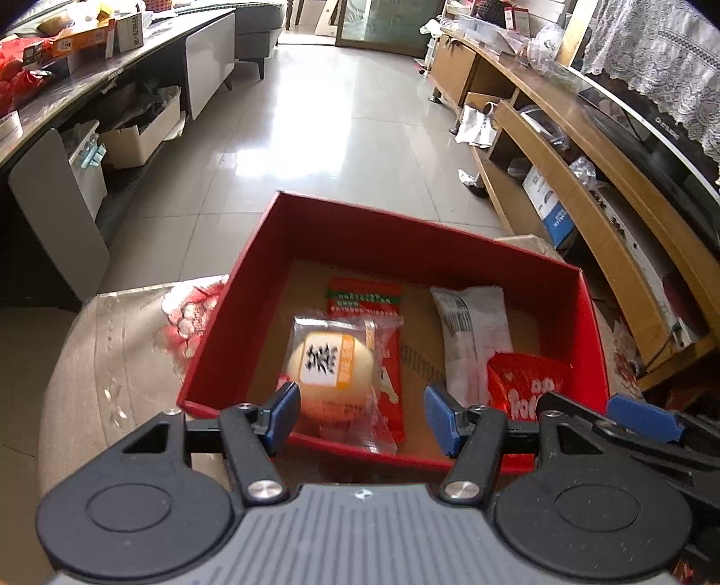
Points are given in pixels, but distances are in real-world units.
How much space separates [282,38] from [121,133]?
2228mm

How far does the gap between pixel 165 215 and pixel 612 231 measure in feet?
2.927

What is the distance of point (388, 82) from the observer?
1.412 metres

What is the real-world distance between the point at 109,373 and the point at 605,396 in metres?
0.384

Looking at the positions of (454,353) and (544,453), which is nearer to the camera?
(544,453)

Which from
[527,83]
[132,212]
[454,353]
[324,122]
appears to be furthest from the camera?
[324,122]

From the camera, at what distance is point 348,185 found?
83.0 cm

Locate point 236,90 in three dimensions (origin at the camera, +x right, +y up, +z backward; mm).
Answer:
(-546, 954, -1129)

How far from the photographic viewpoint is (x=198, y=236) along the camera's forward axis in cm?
65.3

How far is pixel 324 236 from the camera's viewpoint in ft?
0.906

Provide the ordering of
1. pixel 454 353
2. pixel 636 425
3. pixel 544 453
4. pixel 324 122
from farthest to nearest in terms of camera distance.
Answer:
pixel 324 122
pixel 454 353
pixel 636 425
pixel 544 453

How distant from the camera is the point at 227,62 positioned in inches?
37.00

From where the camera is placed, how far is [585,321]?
239 mm

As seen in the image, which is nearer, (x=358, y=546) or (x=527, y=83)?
(x=358, y=546)

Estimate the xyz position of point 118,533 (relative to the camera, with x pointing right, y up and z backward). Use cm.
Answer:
(-4.5, -4.1, -3.9)

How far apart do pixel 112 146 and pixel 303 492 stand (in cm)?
78.2

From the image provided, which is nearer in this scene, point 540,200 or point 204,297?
point 204,297

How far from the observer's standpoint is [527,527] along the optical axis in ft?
0.153

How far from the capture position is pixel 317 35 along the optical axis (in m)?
2.006

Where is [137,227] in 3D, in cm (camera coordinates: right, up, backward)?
(-52.9, 20.2, -63.5)

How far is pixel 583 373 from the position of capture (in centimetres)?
22.7

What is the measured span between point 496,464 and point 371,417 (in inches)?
4.68

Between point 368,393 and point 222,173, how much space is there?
0.826 metres
